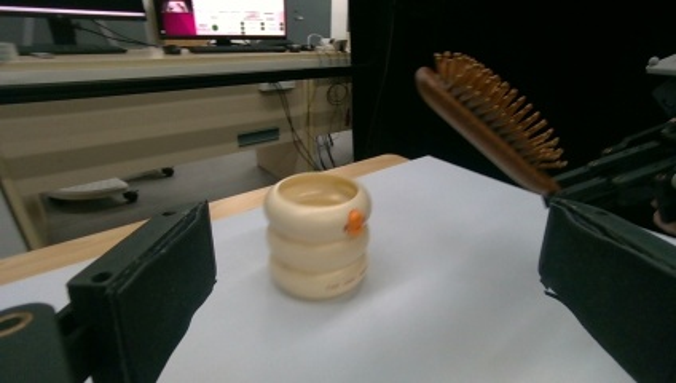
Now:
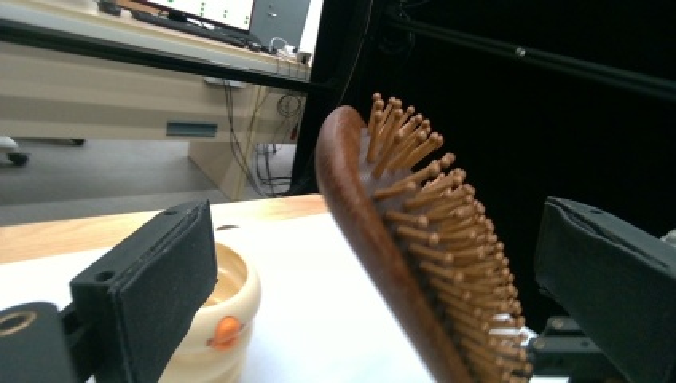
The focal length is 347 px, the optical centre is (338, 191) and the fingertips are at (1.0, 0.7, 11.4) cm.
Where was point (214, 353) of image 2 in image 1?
[348, 242]
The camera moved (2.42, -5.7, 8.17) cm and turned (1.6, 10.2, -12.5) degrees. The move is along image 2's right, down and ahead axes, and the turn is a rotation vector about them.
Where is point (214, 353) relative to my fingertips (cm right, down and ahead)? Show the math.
Match in image 1: (348, 242)
Lens distortion: small
Corrected for the turn = (348, 242) rotated by (-1.6, -10.2, 12.5) degrees = (274, 247)
Parallax in y = 247 - 353 = -106 px
Pixels from centre = 247 - 191 = 56 px
Depth = (focal length * move down - pixels from centre * move ahead) / parallax = (347 * (-5.7) - 56 * 8.17) / (-106) = (-1977.9 - 457.52) / (-106) = -2435.42 / (-106) = 23.0 cm
Right of the camera = (x - centre x) * depth / focal length = (214 - 338) * 23.0 / 347 = -8.2 cm
Down from the camera = (y - centre y) * depth / focal length = (353 - 191) * 23.0 / 347 = 10.7 cm
Offset = (right, down, depth) - fingertips = (-8.2, 10.7, 23.0) - (1.0, 0.7, 11.4) = (-9.2, 10.0, 11.6) cm
If I closed now, would that point be between the fingertips? no
